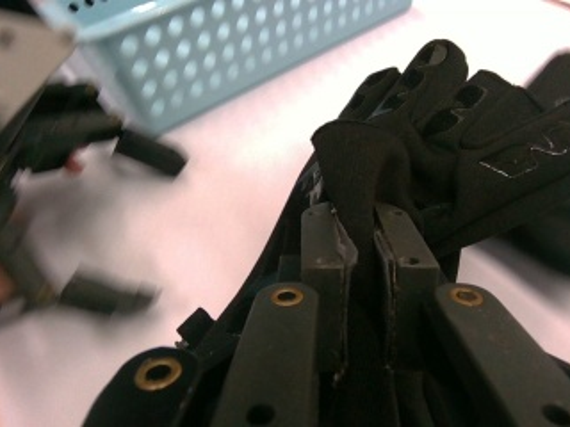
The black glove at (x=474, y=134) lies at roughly 0.137 meters from the camera.
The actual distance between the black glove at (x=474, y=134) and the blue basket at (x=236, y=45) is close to 0.194 meters.
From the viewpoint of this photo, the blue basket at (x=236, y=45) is 0.274 meters away.
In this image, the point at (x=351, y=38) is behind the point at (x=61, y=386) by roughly 0.141 meters.
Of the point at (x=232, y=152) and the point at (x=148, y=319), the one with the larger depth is the point at (x=232, y=152).
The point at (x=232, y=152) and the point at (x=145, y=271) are 0.098 meters apart.
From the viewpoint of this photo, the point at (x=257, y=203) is 0.243 meters away.
